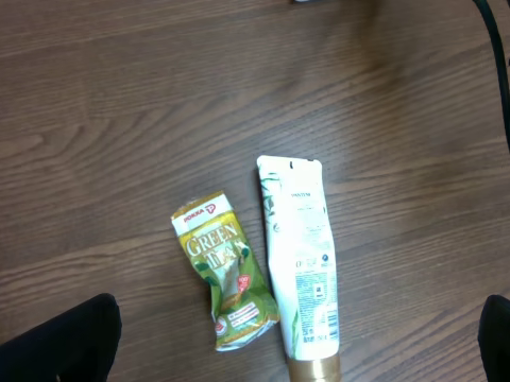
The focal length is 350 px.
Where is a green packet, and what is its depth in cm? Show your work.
Position in the image: (244, 312)
Opposite edges: (201, 199), (251, 340)
Apparent size = √((251 - 201)² + (340 - 199)²) = 150 px
Actual size ≈ 12.6 cm
Depth = focal length · actual size / apparent size = 350 · 12.6 / 150 = 29.4 cm
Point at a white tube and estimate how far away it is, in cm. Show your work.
Position in the image: (301, 253)
Opposite edges: (270, 271), (335, 264)
Apparent size = √((335 - 270)² + (271 - 264)²) = 65 px
Actual size ≈ 5.9 cm
Depth = focal length · actual size / apparent size = 350 · 5.9 / 65 = 31.8 cm
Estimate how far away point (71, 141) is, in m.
0.34
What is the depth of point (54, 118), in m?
0.34
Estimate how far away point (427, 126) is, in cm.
39.1
